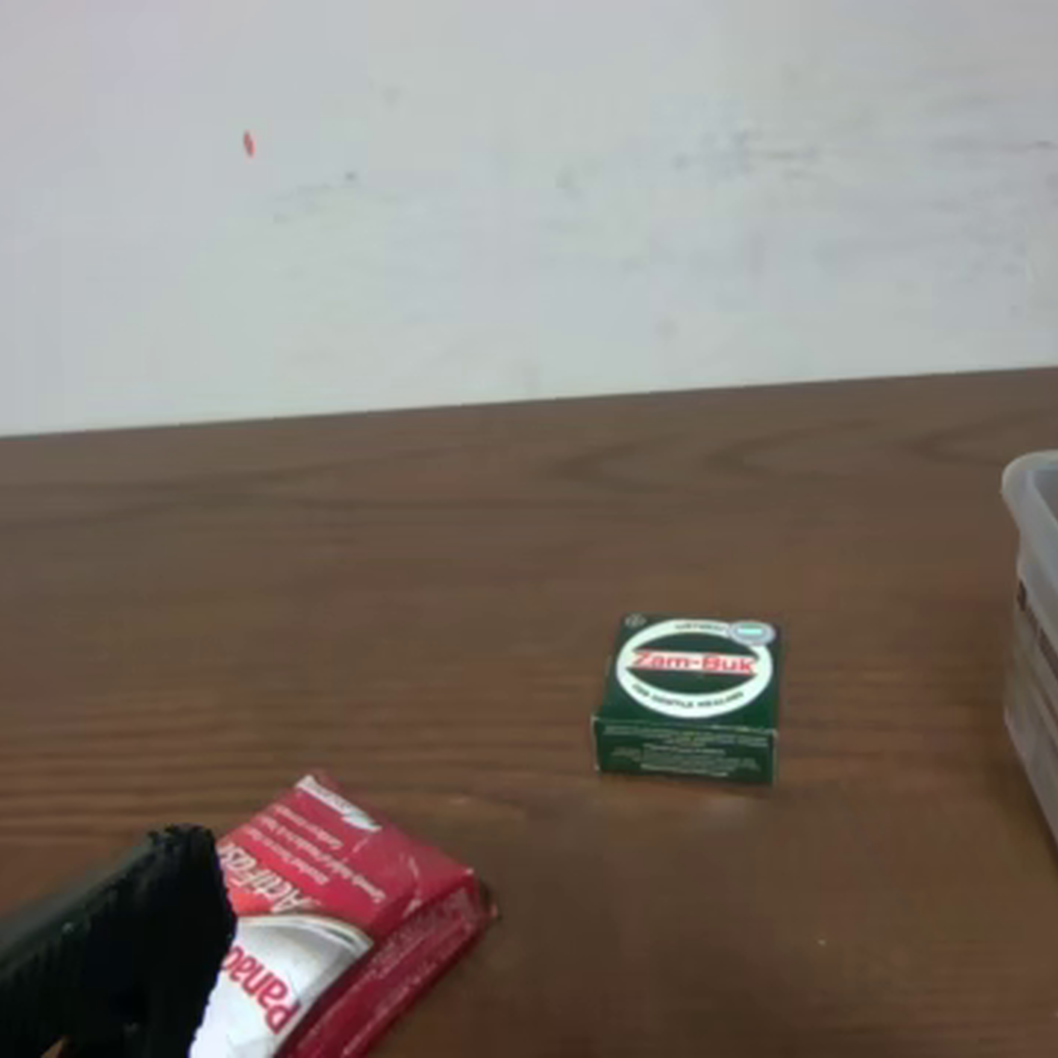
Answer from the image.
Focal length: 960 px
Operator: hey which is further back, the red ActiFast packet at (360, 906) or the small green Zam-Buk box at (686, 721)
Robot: The small green Zam-Buk box
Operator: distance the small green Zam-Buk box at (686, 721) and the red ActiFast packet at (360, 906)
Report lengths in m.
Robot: 0.118 meters
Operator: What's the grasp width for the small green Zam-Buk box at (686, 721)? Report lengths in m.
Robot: 0.059 meters
